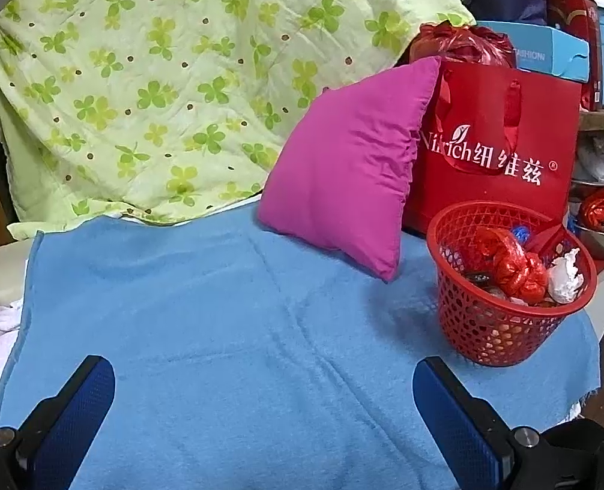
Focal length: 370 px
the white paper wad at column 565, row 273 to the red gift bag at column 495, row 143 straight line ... 24.7 cm
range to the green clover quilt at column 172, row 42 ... 98.4 cm
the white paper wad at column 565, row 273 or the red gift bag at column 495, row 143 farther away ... the red gift bag
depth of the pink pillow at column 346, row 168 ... 60.8 cm
